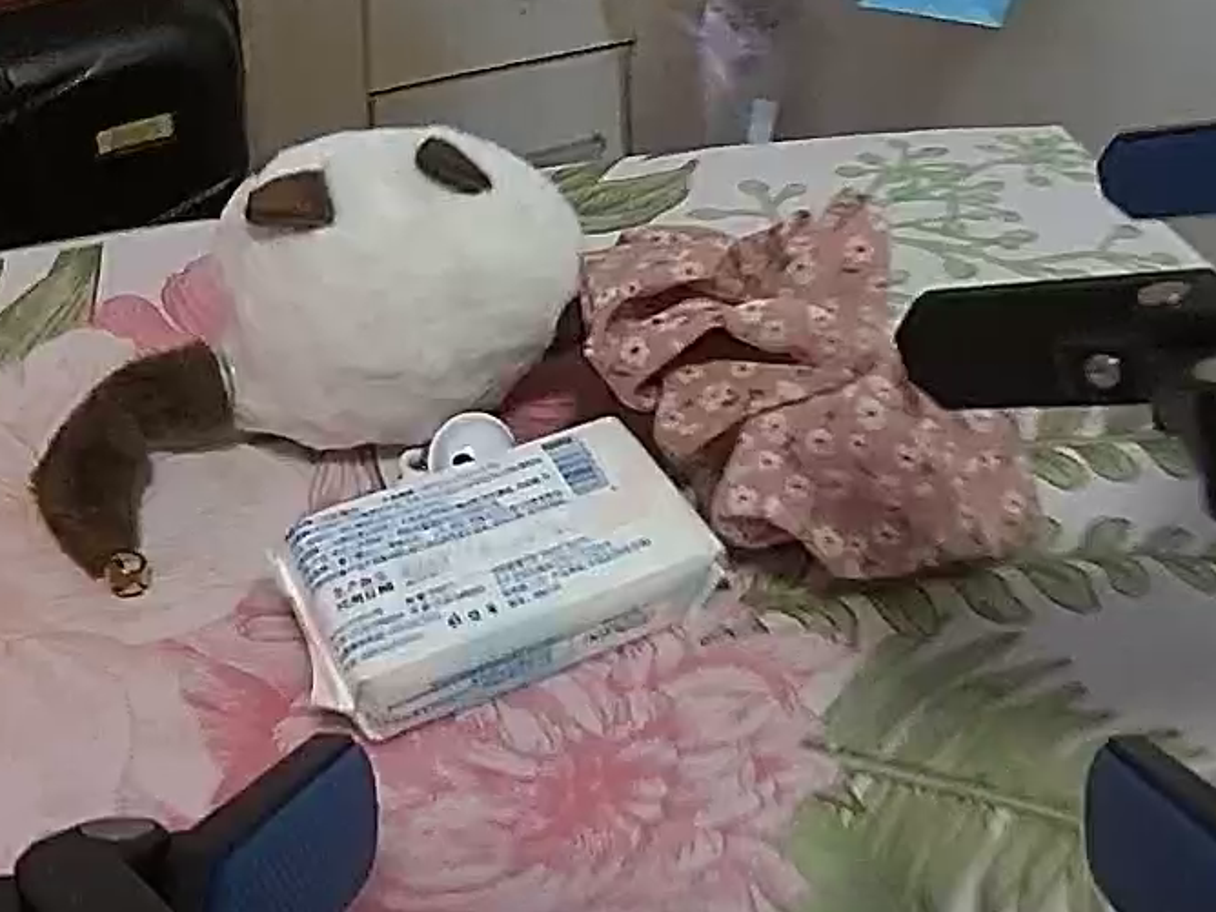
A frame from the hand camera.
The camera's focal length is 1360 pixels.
How wide do my fingers need to spread to hold the smaller wipes pack near <443, 592> in cm?

4.3

Can you tell me whether the floral cloth near <756, 363> or the black case near <48, 101> is closer to the camera?

floral cloth

How long is the smaller wipes pack near <443, 592> in actual size in cm?

7.9

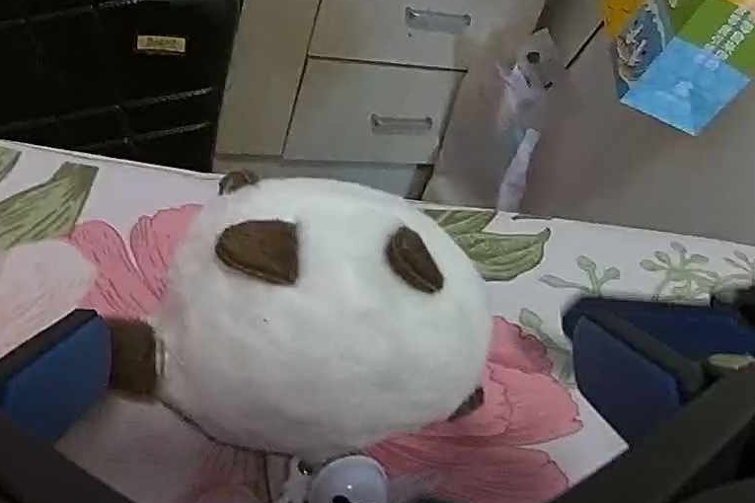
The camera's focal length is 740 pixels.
How wide do my fingers need to spread to hold the white panda plush near <325, 322> in cm?

7.7

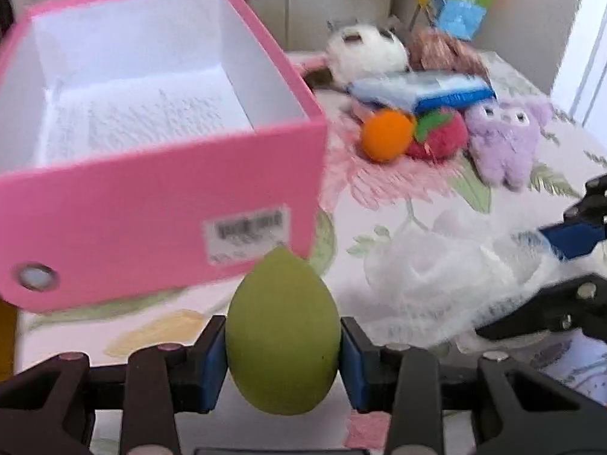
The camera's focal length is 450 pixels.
How wide do my fingers need to spread to hold the green egg-shaped sponge near <281, 319> in cm?

3.4

